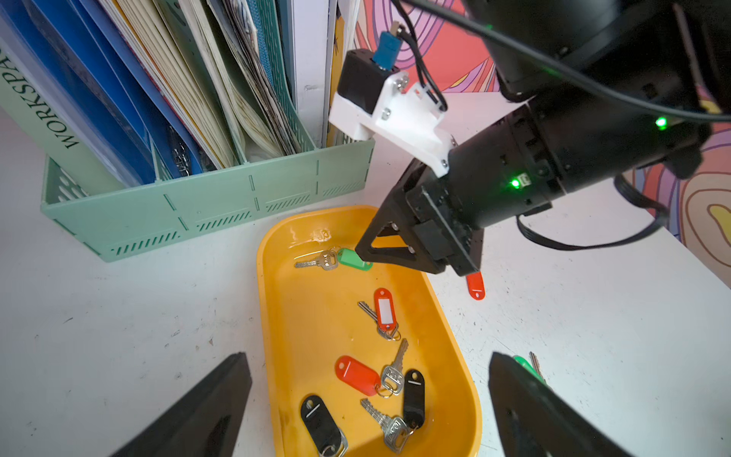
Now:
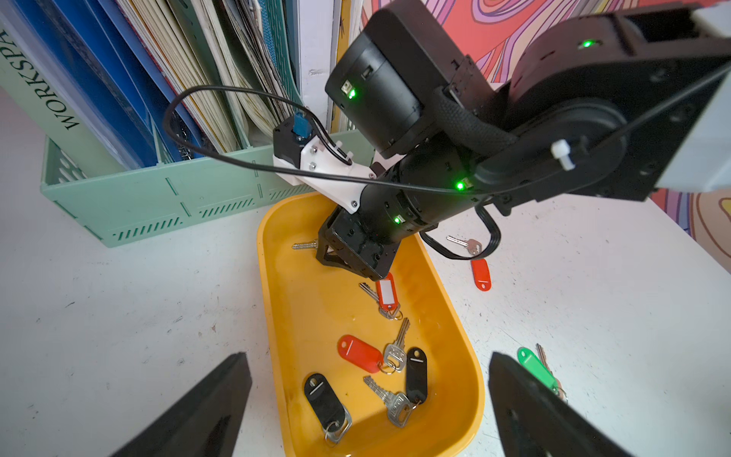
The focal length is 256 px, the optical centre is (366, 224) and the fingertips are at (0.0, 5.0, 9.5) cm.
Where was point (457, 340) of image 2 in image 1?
[453, 360]
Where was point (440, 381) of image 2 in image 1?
[437, 405]
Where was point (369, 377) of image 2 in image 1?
[366, 400]
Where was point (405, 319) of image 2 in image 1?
[403, 339]
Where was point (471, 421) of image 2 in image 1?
[469, 448]
